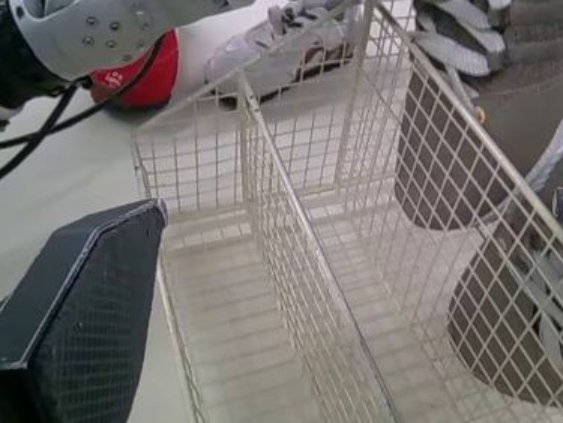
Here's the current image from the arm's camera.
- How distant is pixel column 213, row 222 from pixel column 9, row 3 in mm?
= 195
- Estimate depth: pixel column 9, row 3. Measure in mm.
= 291
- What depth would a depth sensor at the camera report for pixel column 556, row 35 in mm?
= 223
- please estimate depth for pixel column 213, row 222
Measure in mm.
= 429
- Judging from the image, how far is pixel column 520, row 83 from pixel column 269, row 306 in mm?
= 219
